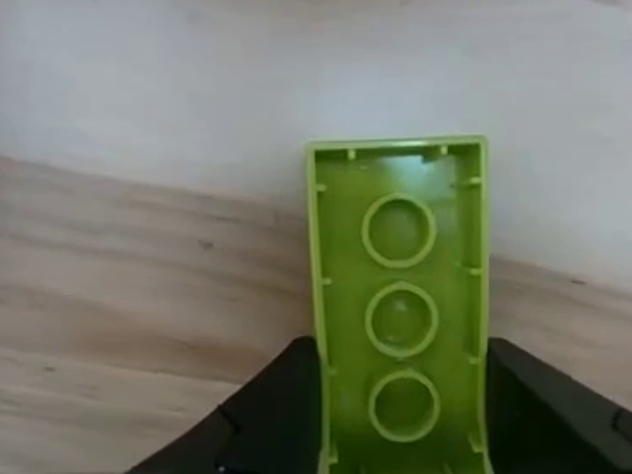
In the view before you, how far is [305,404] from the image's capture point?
0.080 m

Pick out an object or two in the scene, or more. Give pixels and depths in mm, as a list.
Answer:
- lime green brick (400, 359): 99 mm

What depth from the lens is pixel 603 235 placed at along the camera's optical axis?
0.359ft

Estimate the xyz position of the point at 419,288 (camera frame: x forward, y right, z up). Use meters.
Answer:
(0.097, 0.018, -0.009)

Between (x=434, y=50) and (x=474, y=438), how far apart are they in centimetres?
7.3

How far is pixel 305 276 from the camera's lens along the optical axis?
10.8 cm

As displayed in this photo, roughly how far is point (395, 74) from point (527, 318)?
0.180 ft

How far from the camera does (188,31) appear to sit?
0.348ft

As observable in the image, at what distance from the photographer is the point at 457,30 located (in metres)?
0.107

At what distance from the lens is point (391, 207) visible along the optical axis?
97mm

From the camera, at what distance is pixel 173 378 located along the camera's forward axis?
10.9cm

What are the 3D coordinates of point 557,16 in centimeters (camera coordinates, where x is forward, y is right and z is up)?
(10.7, 4.7, 4.3)

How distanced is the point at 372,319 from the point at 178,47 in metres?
0.061

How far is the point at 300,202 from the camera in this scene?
10.8 cm

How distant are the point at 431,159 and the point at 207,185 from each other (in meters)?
0.042
